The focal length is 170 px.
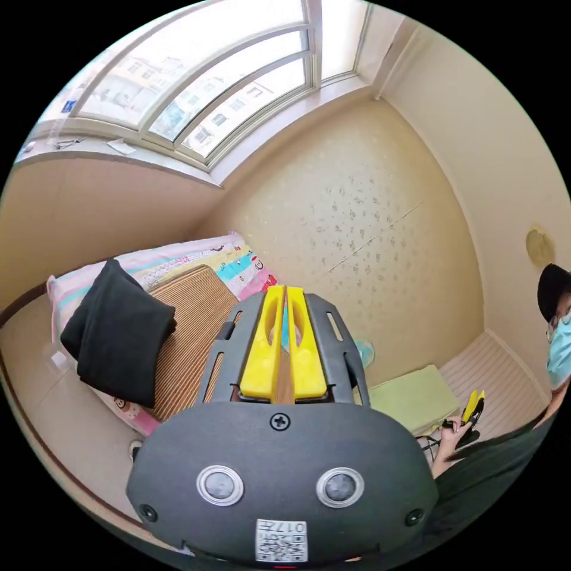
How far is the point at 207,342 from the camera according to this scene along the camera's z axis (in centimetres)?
65.9

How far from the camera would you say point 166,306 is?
0.455 metres

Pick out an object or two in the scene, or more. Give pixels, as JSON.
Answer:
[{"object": "black pants", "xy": [118, 333]}]

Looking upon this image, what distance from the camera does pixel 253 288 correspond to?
128.9 centimetres
